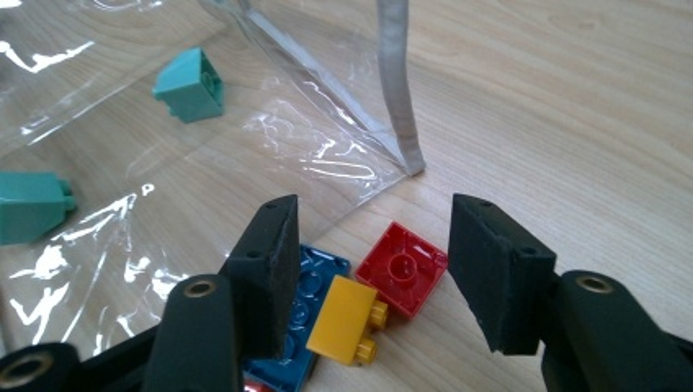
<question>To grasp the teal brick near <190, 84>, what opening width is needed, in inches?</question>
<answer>around 1.5 inches</answer>
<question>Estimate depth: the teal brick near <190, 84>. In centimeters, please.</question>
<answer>around 21.6 centimeters</answer>
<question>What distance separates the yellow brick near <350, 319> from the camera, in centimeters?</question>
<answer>around 14.3 centimeters</answer>
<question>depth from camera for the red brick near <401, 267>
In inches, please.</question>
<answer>around 6.5 inches</answer>
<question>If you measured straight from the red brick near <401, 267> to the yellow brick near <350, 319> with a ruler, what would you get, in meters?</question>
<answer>around 0.037 meters</answer>
